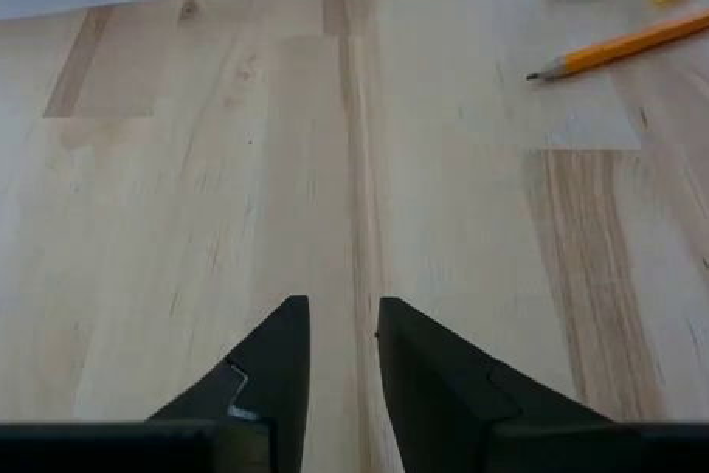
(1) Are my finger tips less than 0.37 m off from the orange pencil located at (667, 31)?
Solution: yes
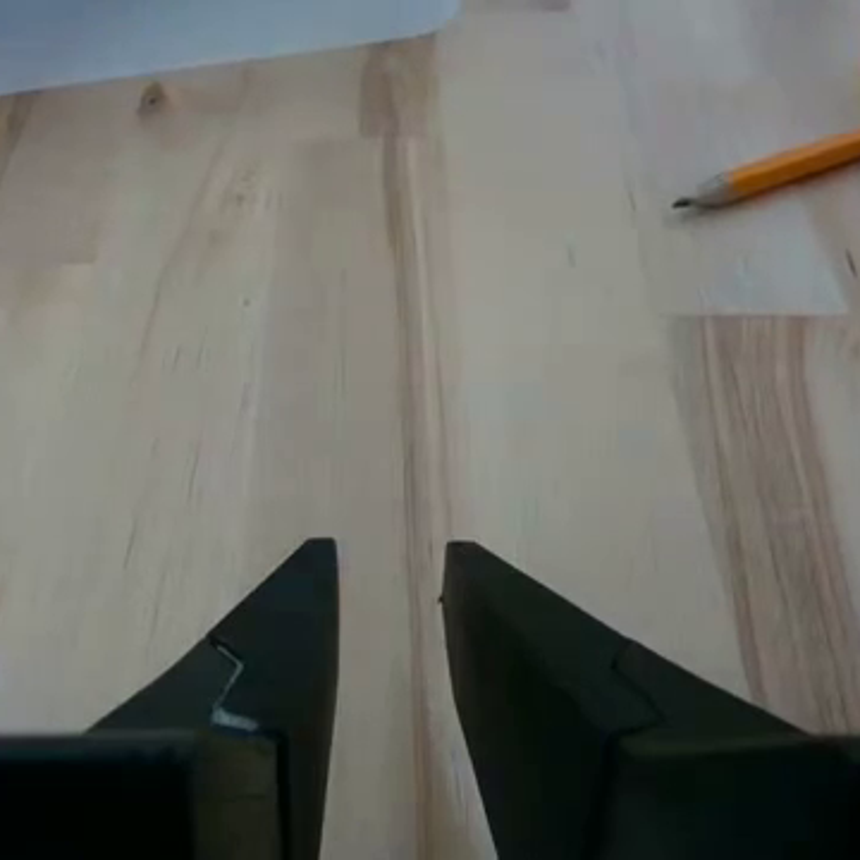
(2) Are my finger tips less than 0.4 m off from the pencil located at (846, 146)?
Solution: yes
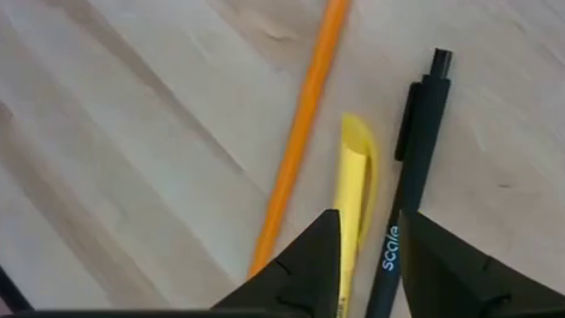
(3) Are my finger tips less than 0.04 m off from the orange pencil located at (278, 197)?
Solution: no
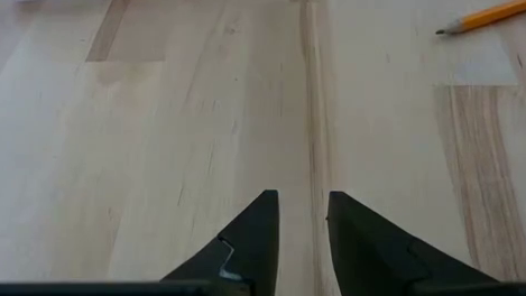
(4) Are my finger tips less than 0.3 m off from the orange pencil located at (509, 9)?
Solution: yes
